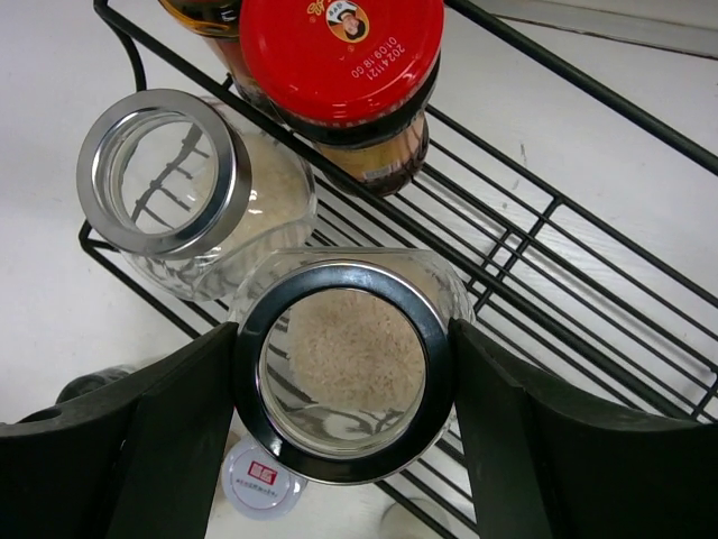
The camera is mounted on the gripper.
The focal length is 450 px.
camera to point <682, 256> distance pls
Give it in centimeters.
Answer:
38
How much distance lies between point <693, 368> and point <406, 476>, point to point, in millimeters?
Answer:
265
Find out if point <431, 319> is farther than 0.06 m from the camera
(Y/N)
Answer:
Y
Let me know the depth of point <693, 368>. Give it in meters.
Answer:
0.37
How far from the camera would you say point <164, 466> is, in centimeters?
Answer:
9
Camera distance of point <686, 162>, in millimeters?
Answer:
387
